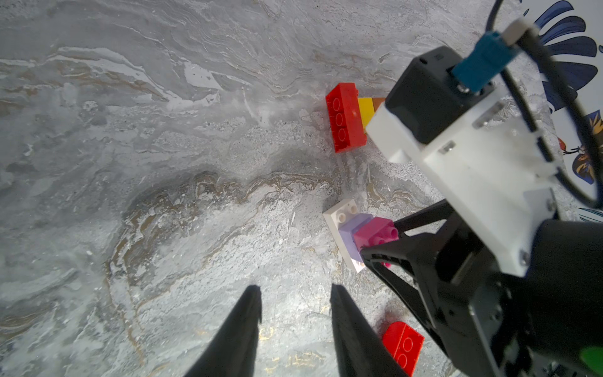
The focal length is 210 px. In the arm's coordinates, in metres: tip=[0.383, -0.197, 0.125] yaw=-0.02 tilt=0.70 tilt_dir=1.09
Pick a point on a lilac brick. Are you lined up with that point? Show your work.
Lilac brick: at (361, 219)
Spot straight below the gripper: (254, 253)
Gap right in the picture: about 0.101 m
Gap up in the picture: about 0.029 m
Picture right, in the arm's axes = (cos(yaw), sin(yaw)) = (cos(-0.02), sin(-0.02)) = (1.000, -0.020)
Picture up, in the arm's axes = (-sin(yaw), cos(yaw)) = (0.020, 1.000)
Move = gap right * picture right + gap up * picture up = 0.101 * (1.000, -0.020) + 0.029 * (0.020, 1.000) = (0.102, 0.027) m
Goal = tip + move = (0.383, -0.197) + (0.102, 0.027) = (0.485, -0.170) m
Length of the move = sqrt(0.102^2 + 0.027^2) = 0.106 m
Lined up (within 0.02 m)? 0.106 >= 0.02, so no
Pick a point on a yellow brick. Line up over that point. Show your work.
Yellow brick: at (365, 102)
Spot straight below the gripper: (254, 253)
Gap right in the picture: about 0.107 m
Gap up in the picture: about 0.143 m
Picture right, in the arm's axes = (cos(yaw), sin(yaw)) = (cos(-0.02), sin(-0.02)) = (1.000, -0.020)
Picture up, in the arm's axes = (-sin(yaw), cos(yaw)) = (0.020, 1.000)
Move = gap right * picture right + gap up * picture up = 0.107 * (1.000, -0.020) + 0.143 * (0.020, 1.000) = (0.110, 0.141) m
Goal = tip + move = (0.383, -0.197) + (0.110, 0.141) = (0.493, -0.056) m
Length of the move = sqrt(0.110^2 + 0.141^2) = 0.179 m
Lined up to begin with (within 0.02 m)? 0.179 >= 0.02, so no
